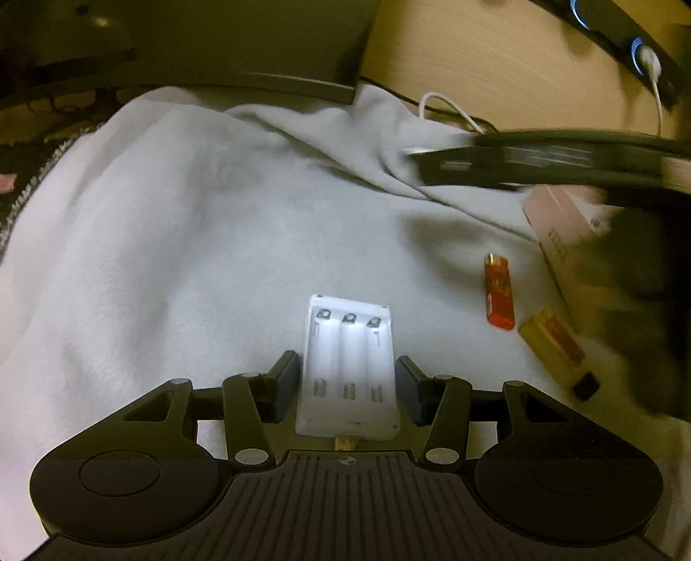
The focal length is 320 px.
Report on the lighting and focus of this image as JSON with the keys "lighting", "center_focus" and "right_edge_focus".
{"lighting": "dim and uneven", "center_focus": "fairly sharp", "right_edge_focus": "blurry"}
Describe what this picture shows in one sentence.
A black gripper is positioned around a white battery holder with three slots on a pale cloth, with a few small items, a box and a blurry dark object to the right.
How far off is the white battery holder at (348, 367) from whoever took this picture in centimetres? Roughly is fine.
15 cm
What's the range from the camera to the point at (557, 345) in centimetres? Roughly is fine.
20 cm
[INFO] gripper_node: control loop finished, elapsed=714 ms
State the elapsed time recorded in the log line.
714 ms
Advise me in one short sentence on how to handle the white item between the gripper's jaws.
Grip it gently by its two long sides so the plastic isn't crushed.
Estimate how far from the lens the point at (500, 293) is. I need it in centimetres. Roughly is fine.
24 cm
